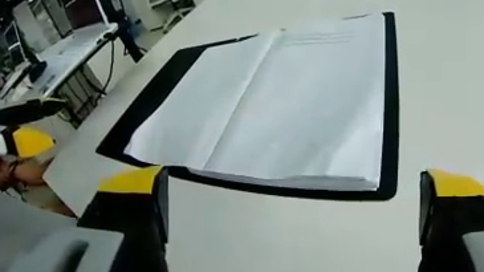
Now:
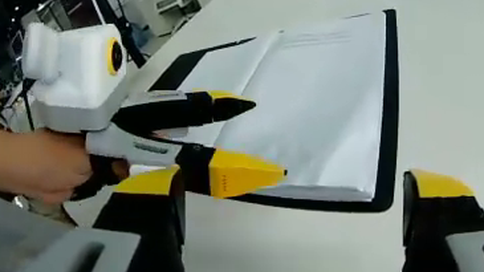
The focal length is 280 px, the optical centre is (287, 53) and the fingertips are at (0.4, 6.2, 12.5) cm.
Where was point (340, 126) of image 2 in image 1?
[346, 121]
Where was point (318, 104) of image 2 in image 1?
[323, 100]
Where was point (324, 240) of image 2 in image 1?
[332, 227]
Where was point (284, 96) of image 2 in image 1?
[289, 92]
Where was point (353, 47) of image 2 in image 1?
[355, 46]
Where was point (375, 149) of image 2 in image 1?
[379, 142]
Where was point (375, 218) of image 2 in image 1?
[381, 206]
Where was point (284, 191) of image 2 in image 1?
[292, 182]
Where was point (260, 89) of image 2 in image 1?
[265, 85]
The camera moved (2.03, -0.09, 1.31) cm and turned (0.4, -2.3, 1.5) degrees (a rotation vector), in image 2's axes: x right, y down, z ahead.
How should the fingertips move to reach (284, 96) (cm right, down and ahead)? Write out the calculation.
In image 1: (289, 92)
Lens distortion: small
Corrected for the turn = (289, 92) rotated by (-0.4, 2.3, -1.5) degrees = (301, 94)
Parallax in x = 301 - 284 = 17 px
Pixels from centre = 301 - 287 = 14 px
Depth = (focal length * move right - pixels from centre * move ahead) / parallax = (280 * 2.03 - 14 * 1.31) / 17 = (568.4 - 18.34) / 17 = 550.06 / 17 = 32.4 cm
Right of the camera = (x - centre x) * depth / focal length = (284 - 287) * 32.4 / 280 = -0.3 cm
Down from the camera = (y - centre y) * depth / focal length = (96 - 53) * 32.4 / 280 = 5.0 cm
From the fingertips = (right, down, depth) - fingertips = (-0.3, 5.0, 32.4) - (0.4, 6.2, 12.5) = (-0.7, -1.2, 19.9) cm
Between the fingers? no
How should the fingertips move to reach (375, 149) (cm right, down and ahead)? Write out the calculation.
In image 1: (379, 142)
Lens distortion: large, but it mostly cancels out here
Corrected for the turn = (379, 142) rotated by (-0.4, 2.3, -1.5) degrees = (394, 143)
Parallax in x = 394 - 375 = 19 px
Pixels from centre = 394 - 287 = 107 px
Depth = (focal length * move right - pixels from centre * move ahead) / parallax = (280 * 2.03 - 107 * 1.31) / 19 = (568.4 - 140.17) / 19 = 428.23 / 19 = 22.5 cm
Right of the camera: about 7.6 cm
Down from the camera: about 8.3 cm
From the fingertips = (right, down, depth) - fingertips = (7.6, 8.3, 22.5) - (0.4, 6.2, 12.5) = (7.2, 2.1, 10.0) cm
Between the fingers? no
